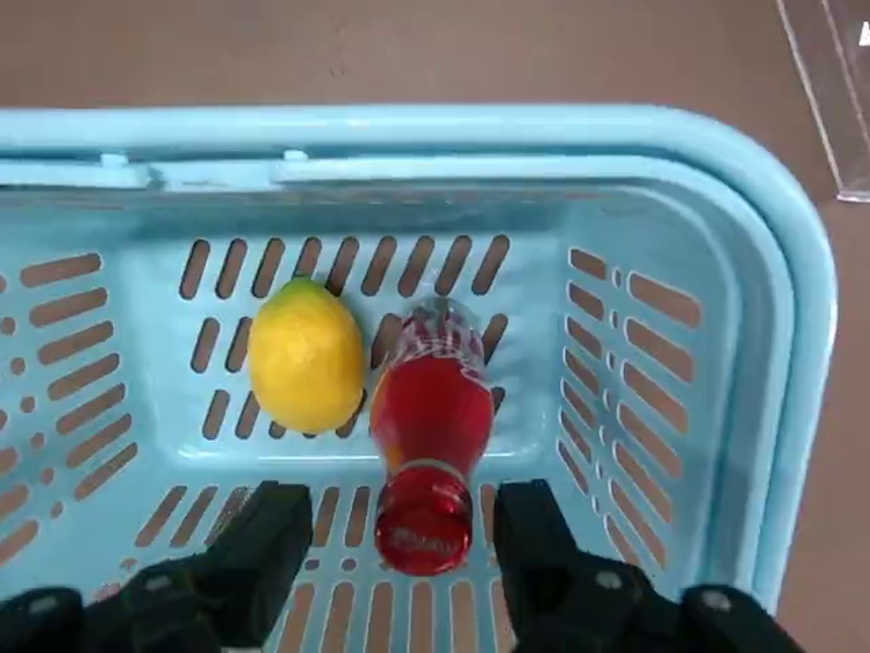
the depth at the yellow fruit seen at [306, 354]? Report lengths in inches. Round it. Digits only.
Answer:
11
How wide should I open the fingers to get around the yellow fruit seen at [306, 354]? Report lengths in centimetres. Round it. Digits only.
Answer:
6
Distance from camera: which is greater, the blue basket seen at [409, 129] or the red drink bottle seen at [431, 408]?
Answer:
red drink bottle
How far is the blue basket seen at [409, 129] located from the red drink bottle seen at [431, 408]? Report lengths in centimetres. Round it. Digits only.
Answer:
10
